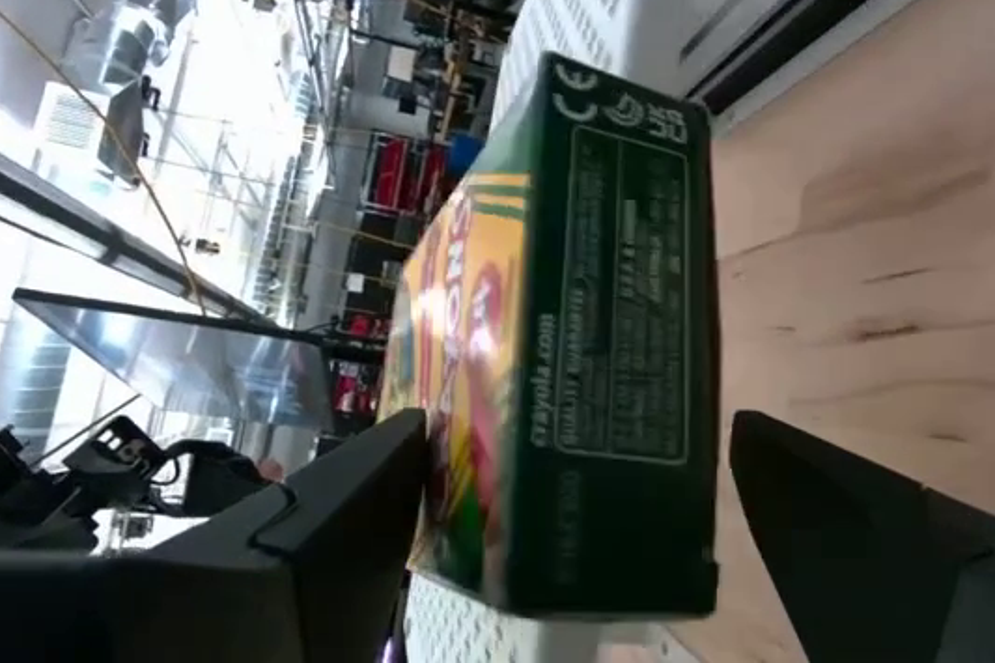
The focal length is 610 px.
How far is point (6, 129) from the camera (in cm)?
285.9
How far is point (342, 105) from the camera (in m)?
4.492
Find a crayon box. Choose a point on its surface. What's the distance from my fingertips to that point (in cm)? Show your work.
Where the fingertips would meet: pixel (581, 432), depth ≈ 10.9 cm
Crayon box: pixel (568, 346), depth ≈ 8.0 cm
Ahead = object depth − fingertip depth = 8.0 − 10.9 = -2.9 cm
Right of the fingertips ≈ -0.4 cm
Down from the fingertips ≈ -1.6 cm
Total distance = √(ahead² + right² + down²) = √((-2.9)² + (-0.4)² + (-1.6)²) = 3.3 cm
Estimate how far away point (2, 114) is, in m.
2.828
